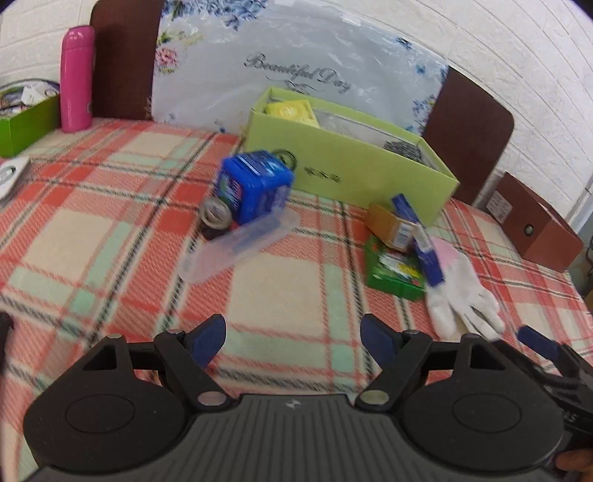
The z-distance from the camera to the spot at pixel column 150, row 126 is 38.4 cm.
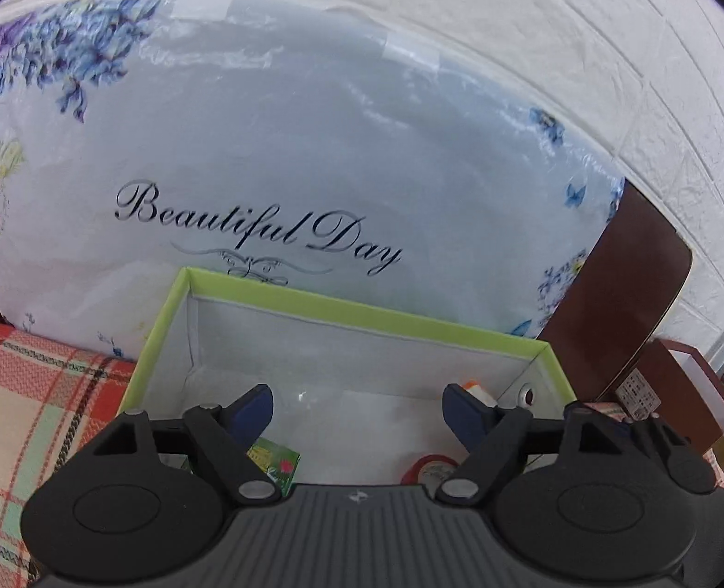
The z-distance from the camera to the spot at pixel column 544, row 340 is 27.9 cm.
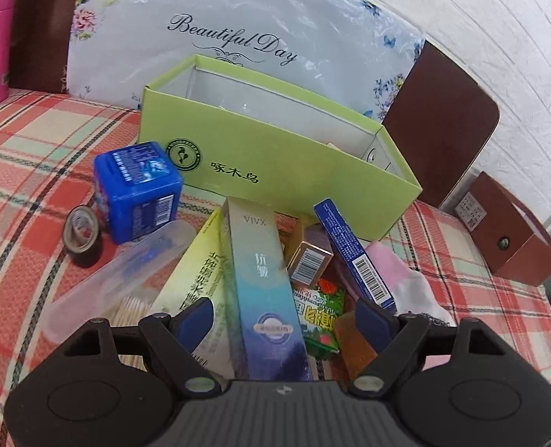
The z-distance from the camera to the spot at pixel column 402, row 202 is 27.0 cm.
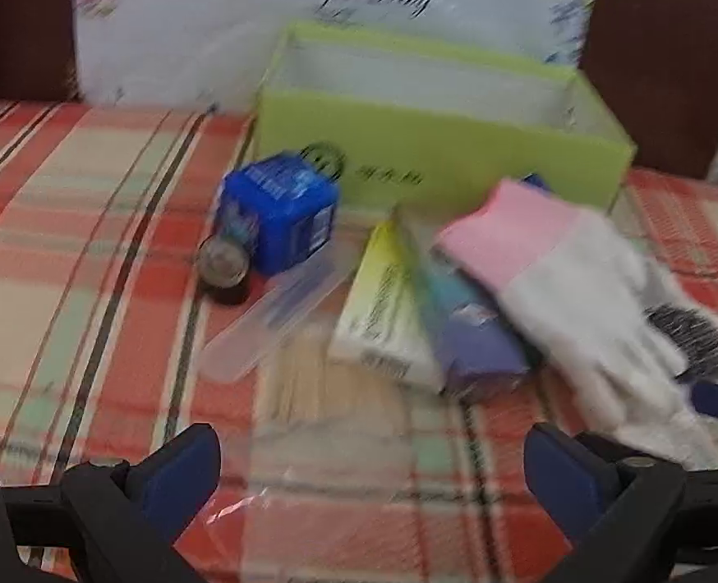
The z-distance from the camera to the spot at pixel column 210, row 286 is 35.4 cm.
